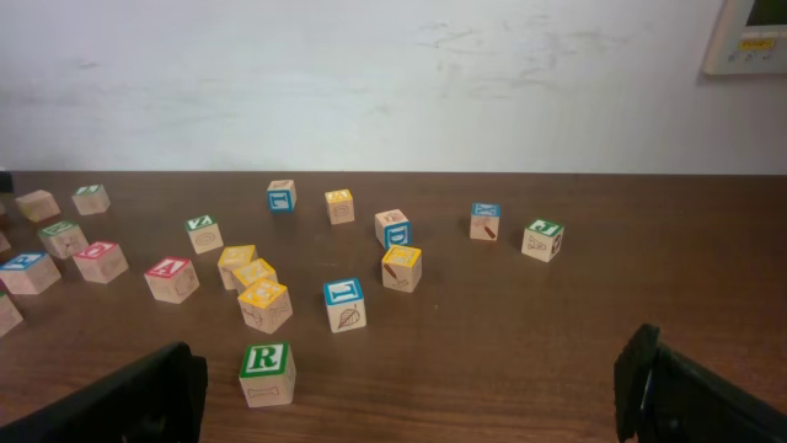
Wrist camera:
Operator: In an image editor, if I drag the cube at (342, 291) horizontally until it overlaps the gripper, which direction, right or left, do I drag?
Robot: Right
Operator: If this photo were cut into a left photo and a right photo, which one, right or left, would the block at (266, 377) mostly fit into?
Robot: Left
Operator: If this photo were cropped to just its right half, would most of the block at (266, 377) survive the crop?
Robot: No
